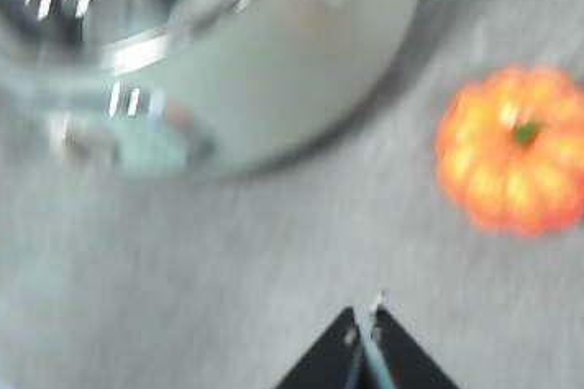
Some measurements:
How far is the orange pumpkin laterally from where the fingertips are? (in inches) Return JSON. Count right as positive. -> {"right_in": 2.9}
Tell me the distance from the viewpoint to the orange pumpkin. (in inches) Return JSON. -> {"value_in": 13.5}
